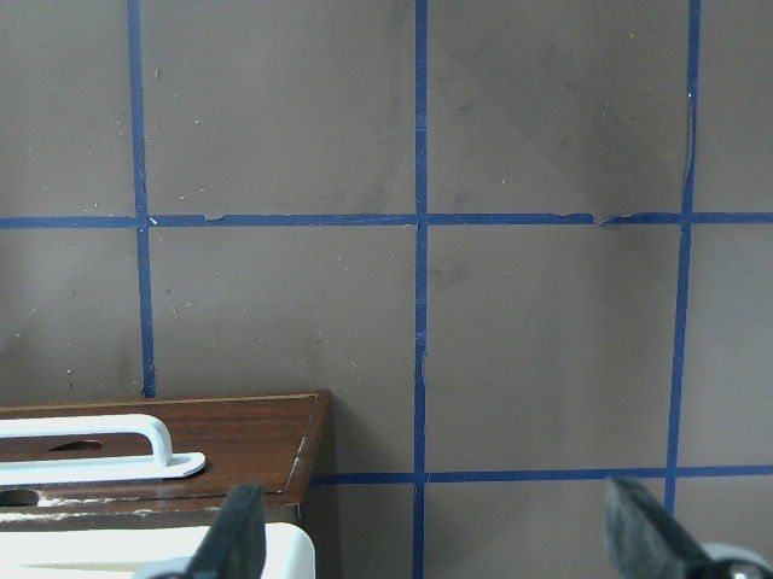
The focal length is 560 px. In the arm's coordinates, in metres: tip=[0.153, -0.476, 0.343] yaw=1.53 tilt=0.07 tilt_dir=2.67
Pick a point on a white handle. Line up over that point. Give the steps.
White handle: pixel (160, 465)
Spot straight below the gripper: (392, 335)
Error right in the picture ≈ -0.163 m
Error up in the picture ≈ -0.067 m
Picture right, in the arm's axes = (cos(yaw), sin(yaw)) = (cos(1.53), sin(1.53)) = (0.041, 0.999)
Picture up, in the arm's axes = (-sin(yaw), cos(yaw)) = (-0.999, 0.041)
Move = error right × picture right + error up × picture up = -0.163 × (0.041, 0.999) + (-0.067) × (-0.999, 0.041) = (0.060, -0.166) m
Goal = tip + move = (0.153, -0.476) + (0.060, -0.166) = (0.213, -0.642) m
Distance to move = √(0.060² + (-0.166)²) = 0.177 m
Lined up already (within 0.02 m)? 0.177 ≥ 0.02, so no
